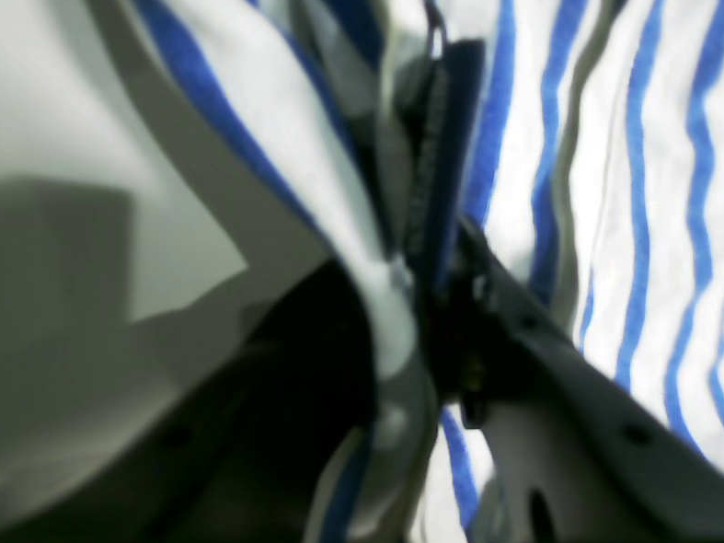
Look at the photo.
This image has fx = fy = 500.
Which one's nearer, pixel <38, 386> or pixel <606, 436>?
A) pixel <38, 386>
B) pixel <606, 436>
Answer:
B
Pixel <8, 57> is how far from pixel <103, 84>?
Answer:
1.5 cm
Tell me which of pixel <8, 57> and pixel <678, 8> sits nearer to the lens.
A) pixel <678, 8>
B) pixel <8, 57>
Answer:
B
Depth to pixel <103, 84>, please.
A) 16.2 cm
B) 8.5 cm
Answer:
B
How far is pixel <606, 436> to pixel <17, 132>?
A) 16.9 cm
B) 28.3 cm
C) 10.1 cm
D) 6.0 cm
Answer:
C
